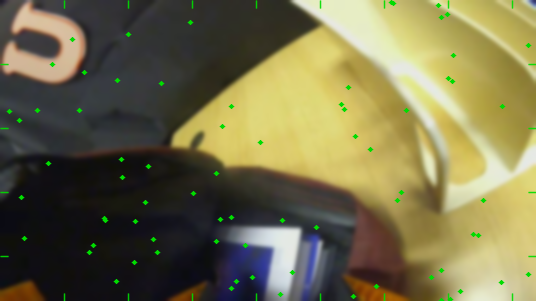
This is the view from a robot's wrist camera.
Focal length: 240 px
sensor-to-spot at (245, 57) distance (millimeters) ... 510
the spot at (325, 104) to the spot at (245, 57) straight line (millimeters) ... 273
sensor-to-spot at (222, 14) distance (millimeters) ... 386
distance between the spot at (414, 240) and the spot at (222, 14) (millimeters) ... 503
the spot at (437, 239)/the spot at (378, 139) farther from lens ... spot at (378, 139)
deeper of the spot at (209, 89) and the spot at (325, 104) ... spot at (209, 89)
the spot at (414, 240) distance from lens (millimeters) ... 169
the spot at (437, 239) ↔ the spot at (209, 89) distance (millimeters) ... 571
